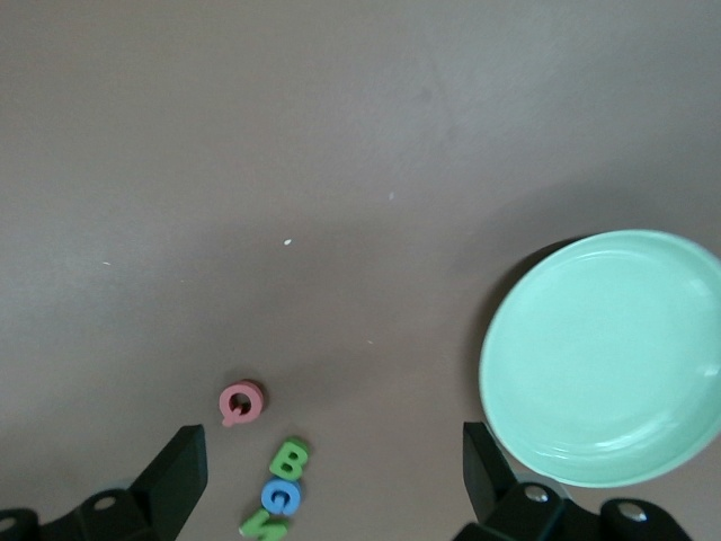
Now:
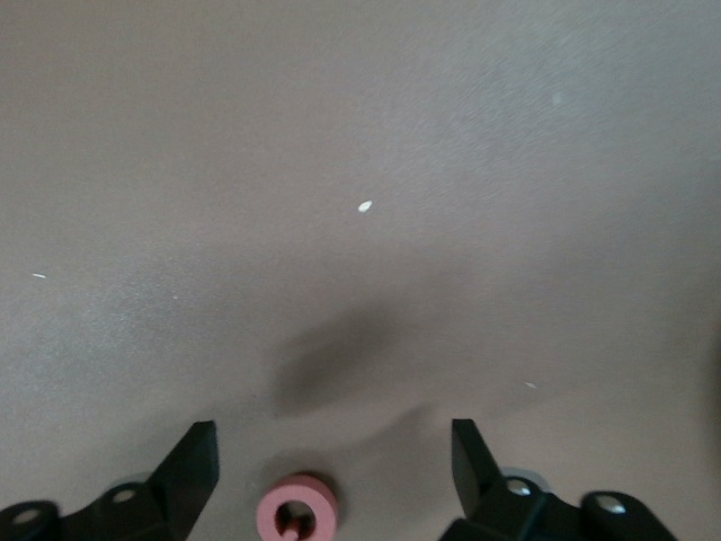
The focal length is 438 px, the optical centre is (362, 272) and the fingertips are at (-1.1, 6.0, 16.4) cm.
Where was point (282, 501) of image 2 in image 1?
[234, 393]
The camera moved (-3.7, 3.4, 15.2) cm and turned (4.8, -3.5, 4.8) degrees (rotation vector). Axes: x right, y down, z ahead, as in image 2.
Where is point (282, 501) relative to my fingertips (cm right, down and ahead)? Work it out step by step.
In image 1: (234, 393)
Lens distortion: small
Corrected for the turn = (234, 393) rotated by (-4.8, 3.5, -4.8) degrees = (272, 441)
Parallax in y = 441 - 501 = -60 px
Pixels from centre = 441 - 272 = 169 px
Depth = (focal length * move down - pixels from centre * move ahead) / parallax = (438 * 3.4 - 169 * 15.2) / (-60) = (1489.2 - 2568.8) / (-60) = -1079.6 / (-60) = 18.0 cm
Right of the camera = (x - centre x) * depth / focal length = (282 - 362) * 18.0 / 438 = -3.3 cm
Down from the camera = (y - centre y) * depth / focal length = (501 - 272) * 18.0 / 438 = 9.4 cm
Offset = (right, down, depth) - fingertips = (-3.3, 9.4, 18.0) - (-1.1, 6.0, 16.4) = (-2.2, 3.4, 1.6) cm
Between the fingers? no
